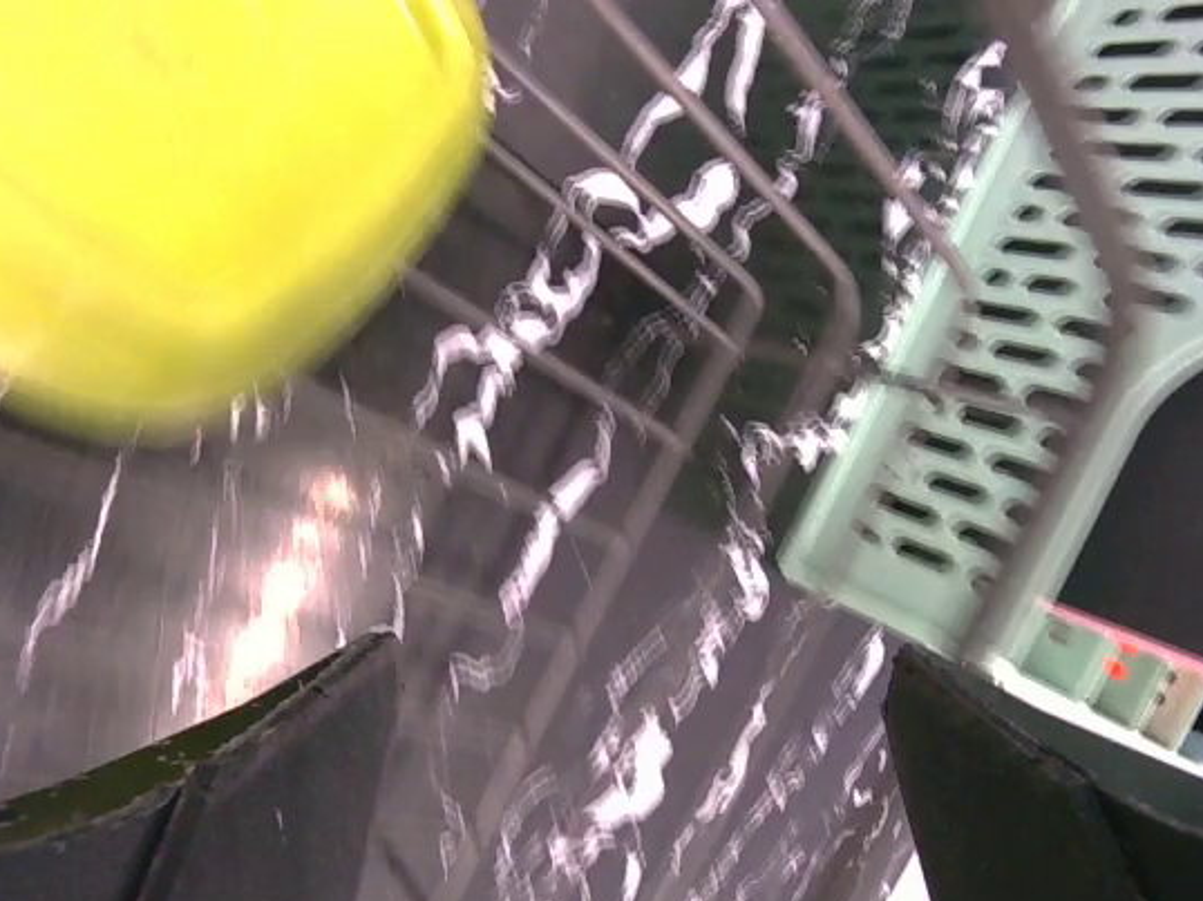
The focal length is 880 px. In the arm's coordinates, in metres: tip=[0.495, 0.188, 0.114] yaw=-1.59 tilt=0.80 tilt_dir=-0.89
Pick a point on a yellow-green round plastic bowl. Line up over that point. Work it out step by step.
Yellow-green round plastic bowl: at (177, 191)
Spot straight below the gripper: (406, 515)
Error right in the picture ≈ -0.053 m
Error up in the picture ≈ 0.075 m
Picture right, in the arm's axes = (cos(yaw), sin(yaw)) = (cos(-1.59), sin(-1.59)) = (-0.019, -1.000)
Picture up, in the arm's axes = (-sin(yaw), cos(yaw)) = (1.000, -0.019)
Move = error right × picture right + error up × picture up = -0.053 × (-0.019, -1.000) + 0.075 × (1.000, -0.019) = (0.076, 0.052) m
Goal = tip + move = (0.495, 0.188) + (0.076, 0.052) = (0.571, 0.240) m
Distance to move = √(0.076² + 0.052²) = 0.092 m
Lined up already (within 0.02 m)? 0.092 ≥ 0.02, so no
